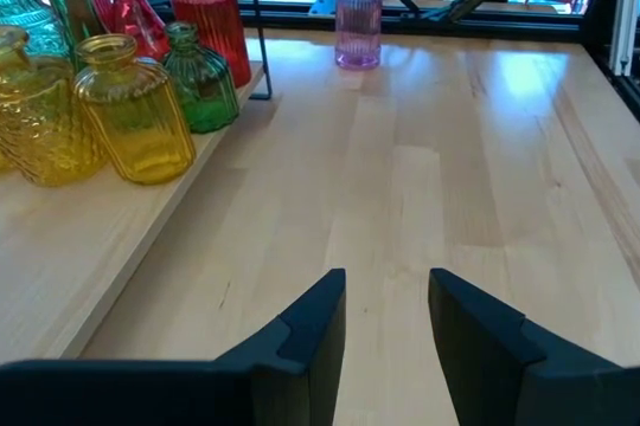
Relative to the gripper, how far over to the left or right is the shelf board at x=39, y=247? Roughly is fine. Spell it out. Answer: left: twenty-two centimetres
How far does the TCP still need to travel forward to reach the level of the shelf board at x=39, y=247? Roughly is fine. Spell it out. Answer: thirteen centimetres
